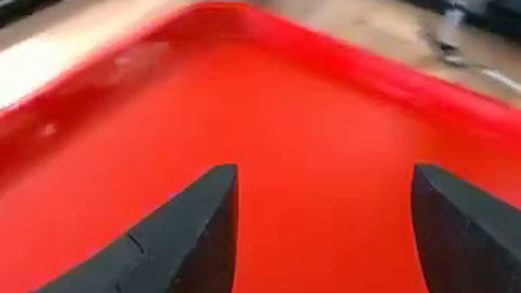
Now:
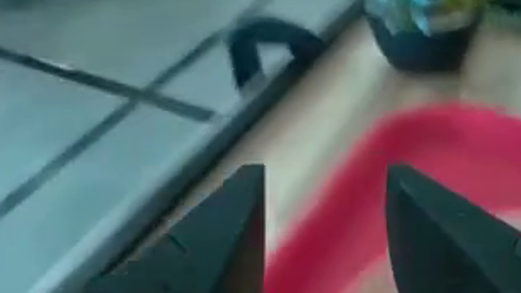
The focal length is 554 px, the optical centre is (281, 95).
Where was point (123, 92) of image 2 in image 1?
out of view
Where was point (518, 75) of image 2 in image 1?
[312, 8]
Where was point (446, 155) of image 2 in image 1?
[239, 46]
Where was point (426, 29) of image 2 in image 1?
out of view
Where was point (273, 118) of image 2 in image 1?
out of view
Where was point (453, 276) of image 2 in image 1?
on the gripper
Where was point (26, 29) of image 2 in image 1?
out of view
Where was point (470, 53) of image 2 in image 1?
out of view
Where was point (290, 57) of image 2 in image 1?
out of view
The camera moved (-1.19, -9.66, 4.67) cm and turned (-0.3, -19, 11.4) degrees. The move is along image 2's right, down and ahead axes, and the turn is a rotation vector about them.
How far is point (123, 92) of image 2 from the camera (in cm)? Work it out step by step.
Match in image 1: out of view, so can't triangulate
Estimated depth ≈ 229.1 cm
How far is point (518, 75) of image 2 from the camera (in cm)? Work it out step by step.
Match in image 1: (312, 8)
Lens distortion: small
Corrected for the turn = (312, 8) rotated by (0.3, 19, -11.4) degrees = (486, -25)
Disparity in y = -25 - 75 = -100 px
Pixels from centre = -25 - 95 = -120 px
Depth = (focal length · move down - pixels from centre · move ahead) / disparity = (554 · (-9.66) - (-120) · 4.67) / (-100) = (-5351.64 - (-560.4)) / (-100) = -4791.24 / (-100) = 47.9 cm
